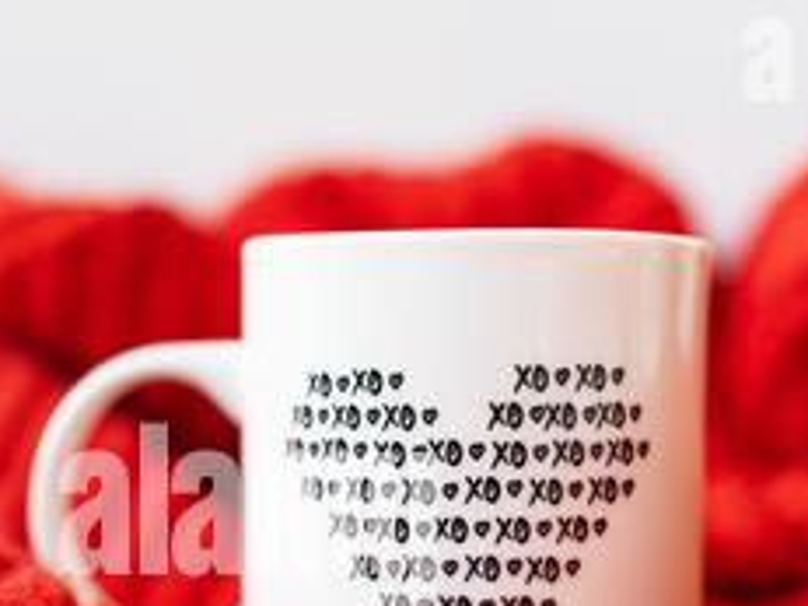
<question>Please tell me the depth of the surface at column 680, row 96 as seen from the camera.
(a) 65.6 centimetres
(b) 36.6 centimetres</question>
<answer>a</answer>
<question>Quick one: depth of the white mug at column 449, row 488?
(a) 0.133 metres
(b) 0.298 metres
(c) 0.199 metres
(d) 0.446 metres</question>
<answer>d</answer>
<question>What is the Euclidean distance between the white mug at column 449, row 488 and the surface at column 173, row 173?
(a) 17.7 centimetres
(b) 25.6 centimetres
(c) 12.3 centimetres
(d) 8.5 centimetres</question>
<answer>b</answer>
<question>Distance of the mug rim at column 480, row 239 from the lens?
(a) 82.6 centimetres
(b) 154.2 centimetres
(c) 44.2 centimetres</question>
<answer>c</answer>
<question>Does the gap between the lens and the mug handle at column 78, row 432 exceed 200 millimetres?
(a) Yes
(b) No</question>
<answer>a</answer>
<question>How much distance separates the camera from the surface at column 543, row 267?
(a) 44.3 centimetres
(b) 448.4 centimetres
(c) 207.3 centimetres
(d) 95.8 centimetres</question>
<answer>a</answer>
